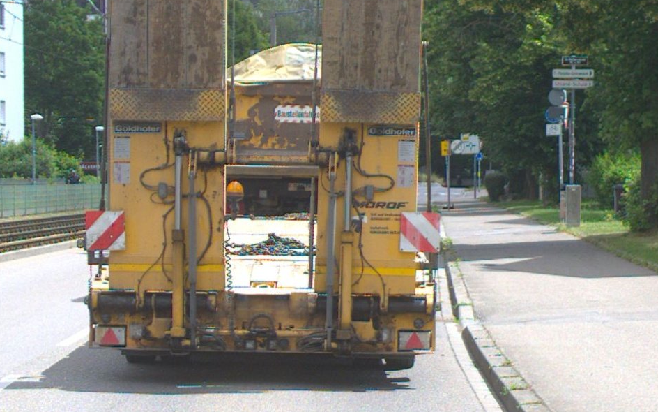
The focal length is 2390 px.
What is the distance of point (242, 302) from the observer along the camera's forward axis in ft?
55.7

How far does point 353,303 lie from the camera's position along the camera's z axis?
16.7m

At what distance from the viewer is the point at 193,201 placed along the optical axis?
656 inches

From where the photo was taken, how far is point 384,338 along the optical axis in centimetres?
1681

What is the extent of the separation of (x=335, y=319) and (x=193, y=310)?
1.02m

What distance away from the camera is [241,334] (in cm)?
1692

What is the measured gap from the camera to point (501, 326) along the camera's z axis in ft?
71.9

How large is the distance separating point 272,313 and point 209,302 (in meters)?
0.49

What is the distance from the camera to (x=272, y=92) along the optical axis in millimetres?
27871

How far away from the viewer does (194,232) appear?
16661mm

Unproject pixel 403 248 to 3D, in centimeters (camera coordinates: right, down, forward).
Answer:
(52, 30, 1679)

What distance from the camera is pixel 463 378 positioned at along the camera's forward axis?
58.3ft

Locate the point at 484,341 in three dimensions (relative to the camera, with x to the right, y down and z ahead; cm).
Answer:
(141, 122, 2162)

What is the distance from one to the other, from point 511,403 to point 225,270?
7.31 ft

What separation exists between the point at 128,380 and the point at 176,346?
452 mm

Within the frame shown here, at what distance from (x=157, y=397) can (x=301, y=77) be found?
11.9 m

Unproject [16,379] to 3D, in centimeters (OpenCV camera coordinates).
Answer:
(-225, 124, 1710)
